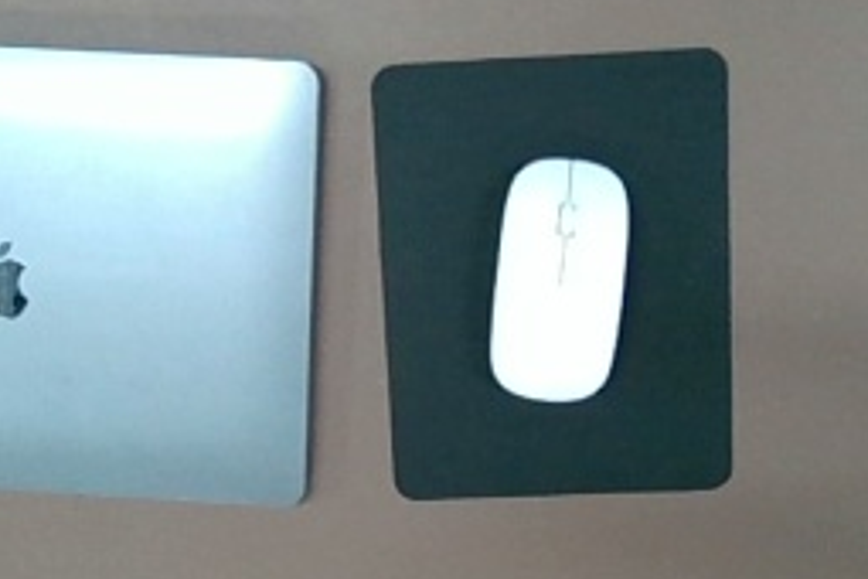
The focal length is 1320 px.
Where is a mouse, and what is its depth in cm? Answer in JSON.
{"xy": [563, 223], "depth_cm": 60.5}
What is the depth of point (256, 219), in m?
0.62
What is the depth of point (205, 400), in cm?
63.7
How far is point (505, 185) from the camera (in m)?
0.62
